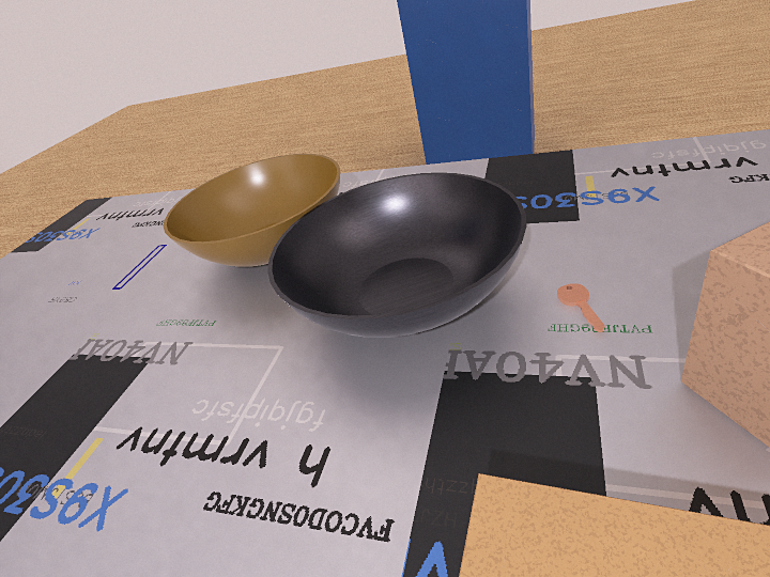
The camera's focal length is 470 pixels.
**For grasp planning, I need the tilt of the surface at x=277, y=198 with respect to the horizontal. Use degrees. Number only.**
46

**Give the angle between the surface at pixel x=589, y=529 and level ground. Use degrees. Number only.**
0

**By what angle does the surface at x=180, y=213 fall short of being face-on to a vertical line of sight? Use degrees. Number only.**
70

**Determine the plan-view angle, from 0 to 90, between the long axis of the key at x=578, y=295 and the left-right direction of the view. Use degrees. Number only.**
82

